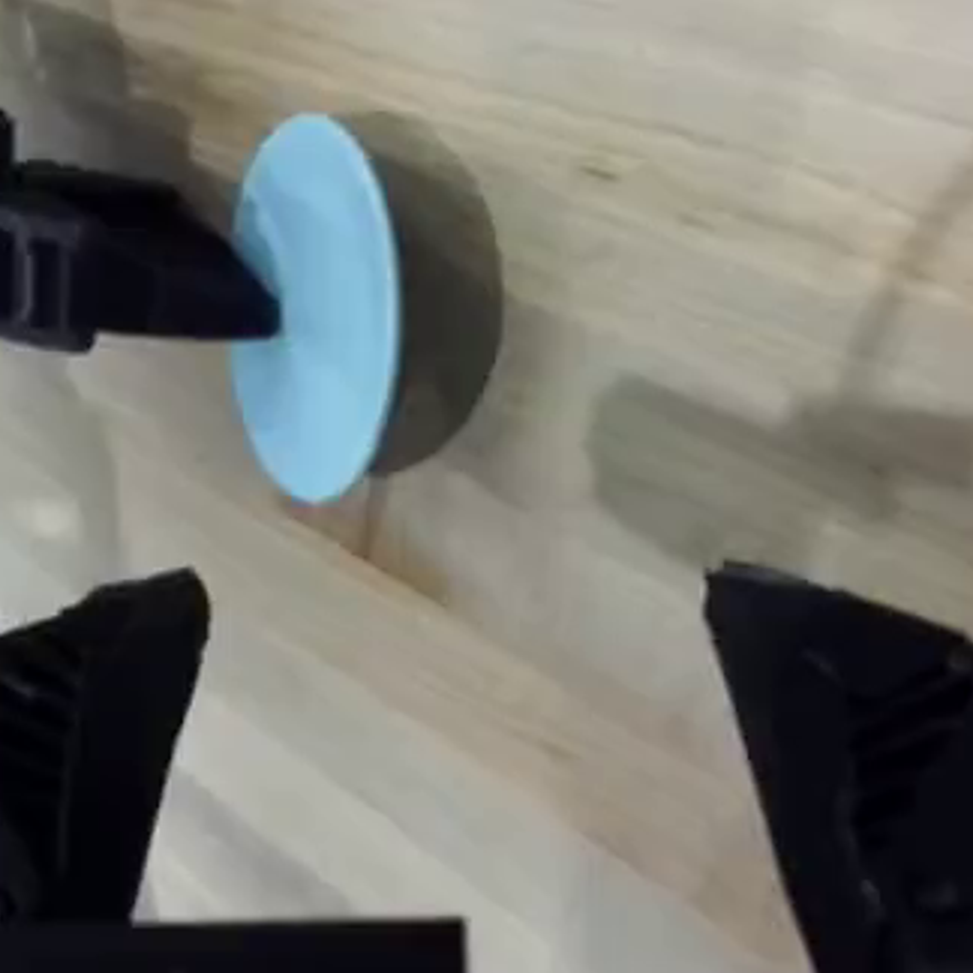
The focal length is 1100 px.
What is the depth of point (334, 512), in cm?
37.9
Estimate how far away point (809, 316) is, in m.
0.27
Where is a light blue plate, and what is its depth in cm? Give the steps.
Location: (310, 214)
Edges: (313, 503), (322, 118)
Apparent span = √((322 − 313)² + (503 − 118)²) = 385 px
Real span ≈ 11.5 cm
Distance from the camera = focal length × real span ÷ apparent span = 1100 × 11.5 ÷ 385 = 32.9 cm
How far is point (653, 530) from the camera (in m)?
0.31
